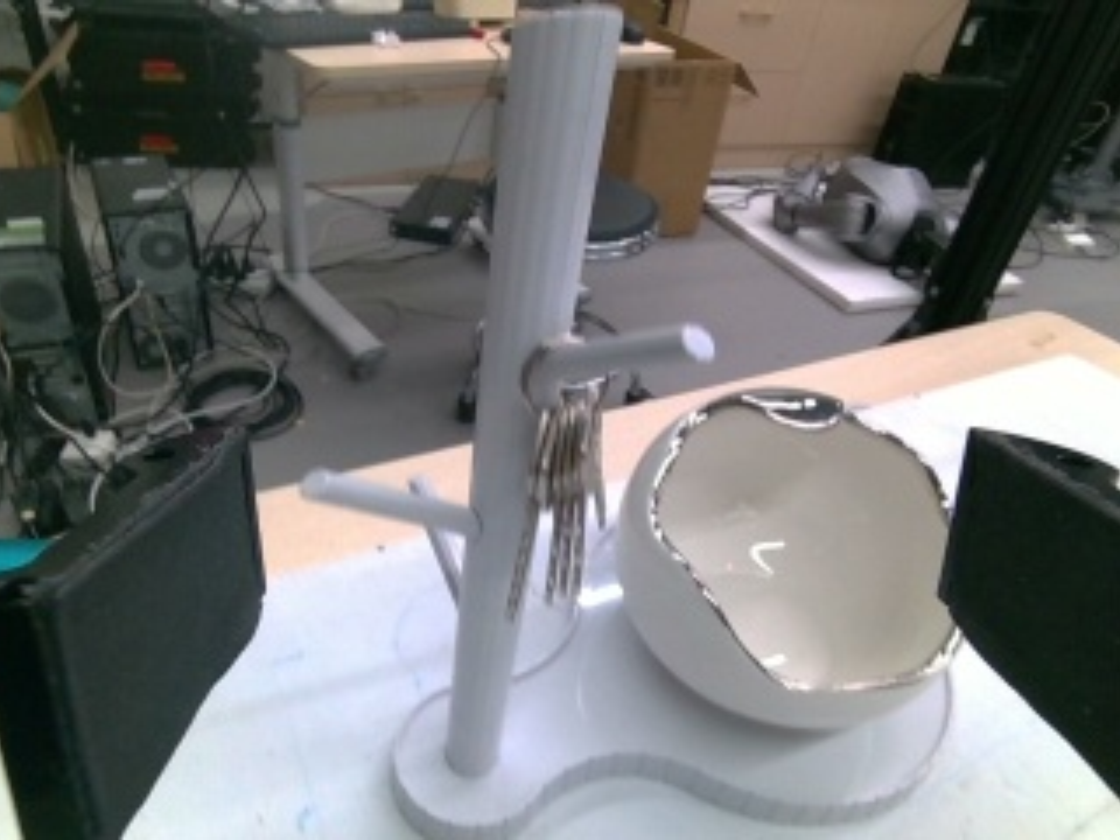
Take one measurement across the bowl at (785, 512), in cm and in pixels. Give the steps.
True span: about 12.2 cm
Edges: (769, 393), (798, 725)
Span in the image = sqrt((798 - 769)^2 + (725 - 393)^2) = 333 px
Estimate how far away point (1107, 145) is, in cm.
323.2
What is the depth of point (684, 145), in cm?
225.7
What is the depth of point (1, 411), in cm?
129.4
